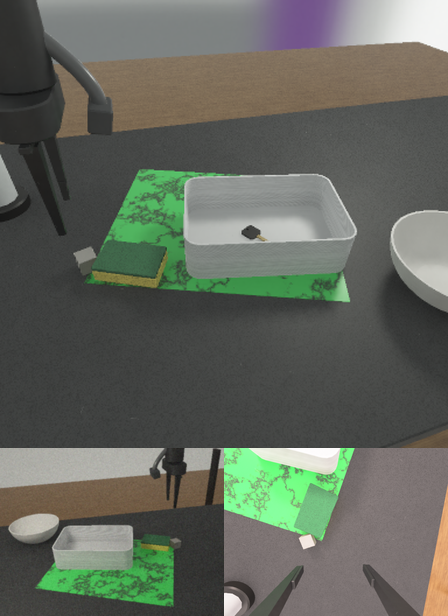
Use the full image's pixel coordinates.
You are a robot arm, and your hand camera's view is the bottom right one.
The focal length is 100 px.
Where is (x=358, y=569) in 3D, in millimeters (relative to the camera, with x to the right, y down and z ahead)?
(60, 100, 268)

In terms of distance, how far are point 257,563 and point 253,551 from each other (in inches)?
1.21

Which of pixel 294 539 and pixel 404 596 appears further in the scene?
pixel 404 596

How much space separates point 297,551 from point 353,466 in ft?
0.757

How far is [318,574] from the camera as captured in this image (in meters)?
0.262

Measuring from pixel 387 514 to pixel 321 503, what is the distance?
6.25 inches

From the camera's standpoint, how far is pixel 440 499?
24.5cm

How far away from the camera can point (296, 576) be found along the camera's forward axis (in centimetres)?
8.6

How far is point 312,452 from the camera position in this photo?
204mm

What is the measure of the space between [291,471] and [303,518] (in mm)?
103

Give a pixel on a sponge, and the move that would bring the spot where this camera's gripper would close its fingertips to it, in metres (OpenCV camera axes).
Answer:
[315, 510], offset (-0.038, -0.080, 0.097)

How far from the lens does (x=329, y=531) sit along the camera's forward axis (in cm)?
24.2

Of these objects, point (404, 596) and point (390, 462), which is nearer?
point (390, 462)

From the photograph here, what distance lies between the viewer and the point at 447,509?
4.044ft

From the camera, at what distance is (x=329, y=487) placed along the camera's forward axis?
0.727 feet

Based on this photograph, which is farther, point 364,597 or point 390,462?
point 364,597

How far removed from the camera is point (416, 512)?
0.812ft

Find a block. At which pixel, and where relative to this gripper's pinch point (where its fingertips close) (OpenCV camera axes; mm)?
[307, 540], offset (-57, -19, 108)

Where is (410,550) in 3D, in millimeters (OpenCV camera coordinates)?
(196, 48, 267)
